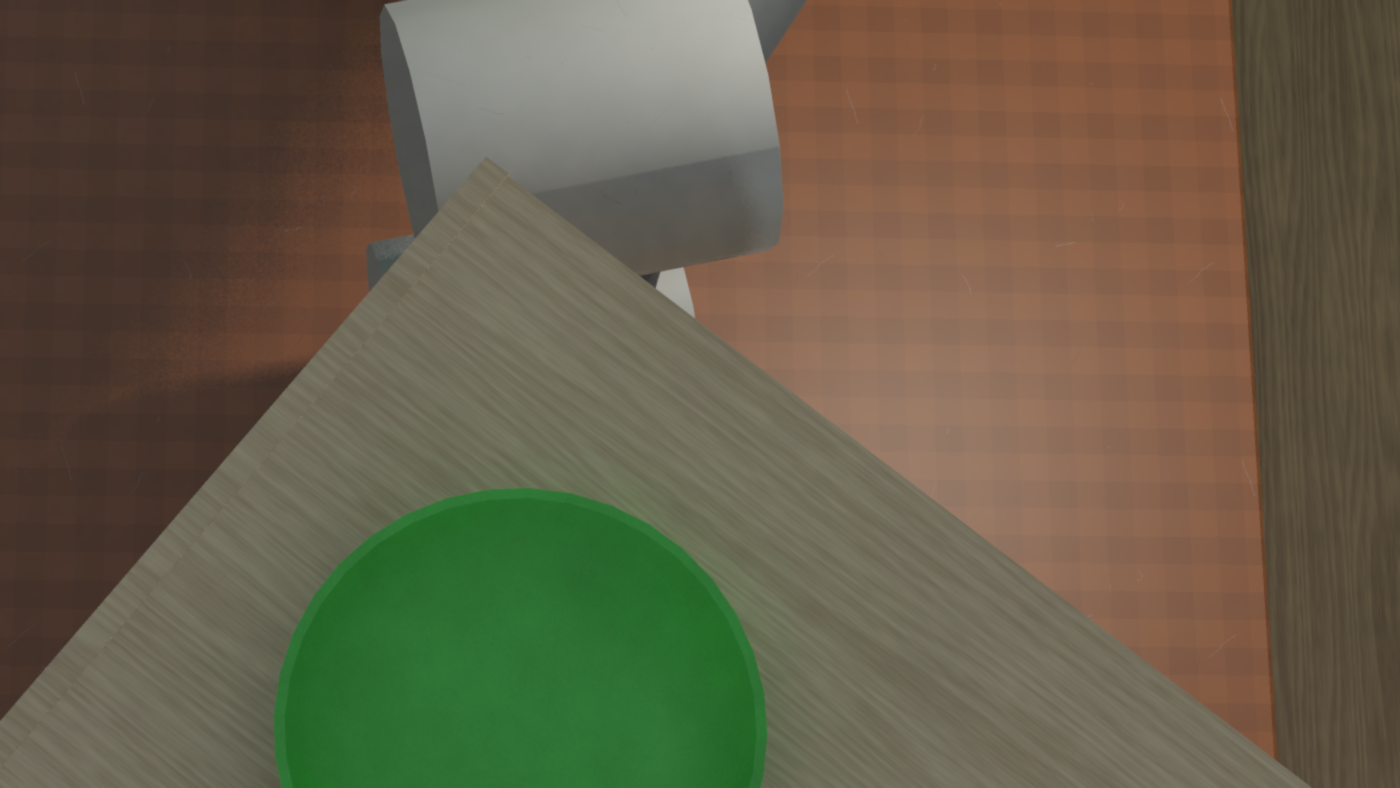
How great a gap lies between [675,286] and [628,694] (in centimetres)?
42.5

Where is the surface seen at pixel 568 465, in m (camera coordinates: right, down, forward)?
(-0.038, 0.021, 1.102)

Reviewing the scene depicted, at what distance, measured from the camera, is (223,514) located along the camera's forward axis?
1.088 meters

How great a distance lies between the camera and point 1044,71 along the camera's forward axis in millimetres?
1715

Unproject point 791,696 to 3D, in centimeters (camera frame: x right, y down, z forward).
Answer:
(2.6, 8.6, 108.9)

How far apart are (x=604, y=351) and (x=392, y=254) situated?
39.3 centimetres

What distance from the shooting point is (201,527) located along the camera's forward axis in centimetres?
108.6

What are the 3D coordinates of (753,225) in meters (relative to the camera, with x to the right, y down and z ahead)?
(0.018, -0.056, 1.275)

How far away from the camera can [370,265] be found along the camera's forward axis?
1.526 metres

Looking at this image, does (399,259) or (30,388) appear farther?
(30,388)

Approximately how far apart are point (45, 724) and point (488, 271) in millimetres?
183

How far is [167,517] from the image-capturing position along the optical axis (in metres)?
1.614

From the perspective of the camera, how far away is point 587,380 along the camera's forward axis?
111.1 cm

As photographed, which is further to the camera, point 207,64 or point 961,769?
point 207,64

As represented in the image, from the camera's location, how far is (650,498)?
3.615ft

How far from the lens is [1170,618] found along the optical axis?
1645 mm

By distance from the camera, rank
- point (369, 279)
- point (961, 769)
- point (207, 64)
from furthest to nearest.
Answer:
point (207, 64), point (369, 279), point (961, 769)

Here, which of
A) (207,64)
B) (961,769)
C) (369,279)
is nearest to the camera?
(961,769)

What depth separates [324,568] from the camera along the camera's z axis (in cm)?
108.6

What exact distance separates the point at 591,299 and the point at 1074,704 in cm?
18.2

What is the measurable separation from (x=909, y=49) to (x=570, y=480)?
25.55 inches

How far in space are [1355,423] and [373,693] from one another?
1.637 m
